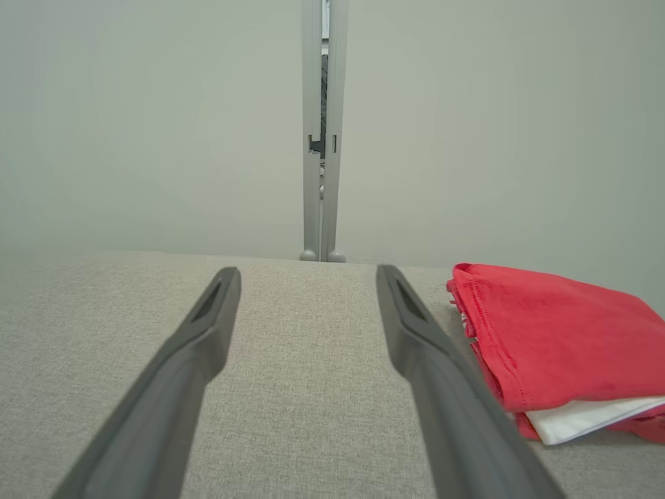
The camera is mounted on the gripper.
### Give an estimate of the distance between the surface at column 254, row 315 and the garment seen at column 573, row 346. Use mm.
275 mm

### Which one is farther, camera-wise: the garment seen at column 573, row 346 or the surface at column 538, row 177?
the surface at column 538, row 177

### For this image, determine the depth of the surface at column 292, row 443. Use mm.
237 mm

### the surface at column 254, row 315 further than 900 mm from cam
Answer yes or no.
no

